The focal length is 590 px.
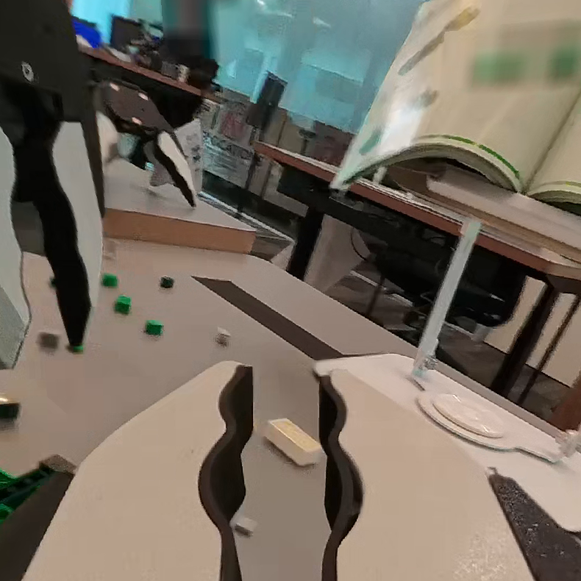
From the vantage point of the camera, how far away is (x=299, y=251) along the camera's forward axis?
2.620 m

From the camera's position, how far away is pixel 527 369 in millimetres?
3713

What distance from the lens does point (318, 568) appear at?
23.9 centimetres

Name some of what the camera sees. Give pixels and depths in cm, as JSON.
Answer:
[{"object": "white stand", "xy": [495, 437], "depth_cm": 43.6}, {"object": "tan brick", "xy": [292, 441], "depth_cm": 32.1}]

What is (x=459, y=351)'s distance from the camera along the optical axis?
11.940 feet

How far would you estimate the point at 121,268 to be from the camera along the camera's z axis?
1.829 ft

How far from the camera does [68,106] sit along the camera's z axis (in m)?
0.259
